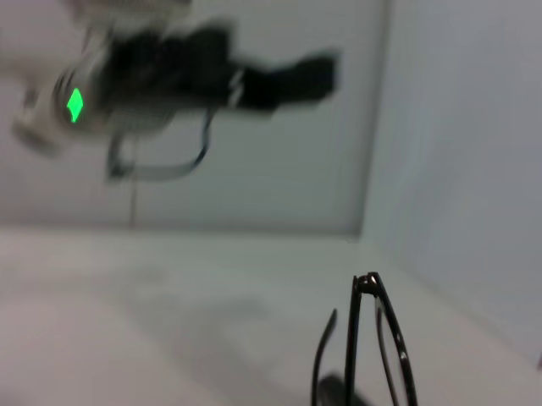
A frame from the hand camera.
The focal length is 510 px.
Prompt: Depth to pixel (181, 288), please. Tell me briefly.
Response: 60.5 cm, roughly.

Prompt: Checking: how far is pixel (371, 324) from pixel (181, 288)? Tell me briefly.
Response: 22.3 cm or so.

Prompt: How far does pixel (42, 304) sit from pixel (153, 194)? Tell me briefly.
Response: My estimate is 26.7 cm.

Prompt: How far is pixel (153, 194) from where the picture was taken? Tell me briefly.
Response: About 76.0 cm.

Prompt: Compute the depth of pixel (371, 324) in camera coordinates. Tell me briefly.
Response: 57.7 cm, roughly.

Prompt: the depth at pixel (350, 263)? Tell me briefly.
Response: 77.6 cm or so.

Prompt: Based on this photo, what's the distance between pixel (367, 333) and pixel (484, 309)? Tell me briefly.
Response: Estimated: 14.5 cm.

